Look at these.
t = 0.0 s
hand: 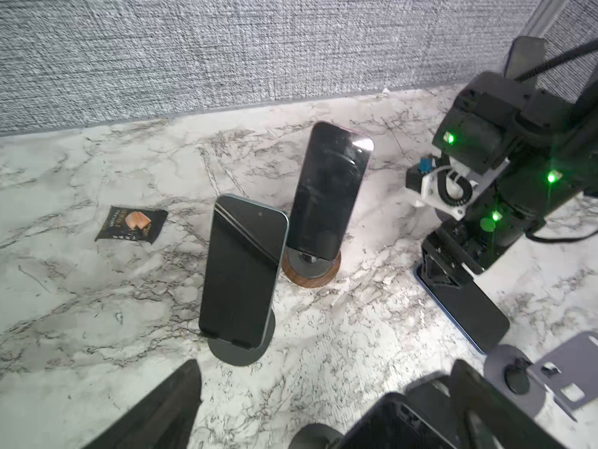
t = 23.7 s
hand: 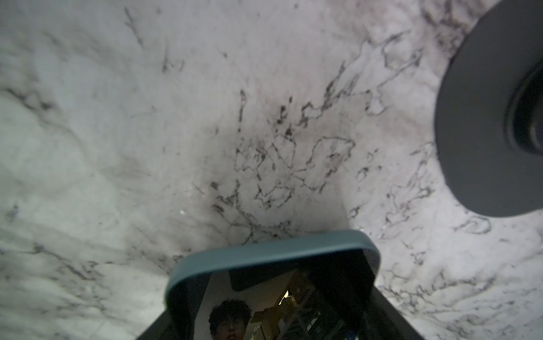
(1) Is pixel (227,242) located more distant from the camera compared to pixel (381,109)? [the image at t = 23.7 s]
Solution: Yes
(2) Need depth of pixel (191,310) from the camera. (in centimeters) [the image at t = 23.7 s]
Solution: 6.4 cm
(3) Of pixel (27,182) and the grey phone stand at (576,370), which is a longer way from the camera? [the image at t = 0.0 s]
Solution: Pixel (27,182)
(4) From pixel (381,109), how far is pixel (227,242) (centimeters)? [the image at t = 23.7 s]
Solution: 8.2 cm
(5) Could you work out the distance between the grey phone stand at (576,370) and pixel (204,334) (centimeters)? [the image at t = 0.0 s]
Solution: 40.5 cm
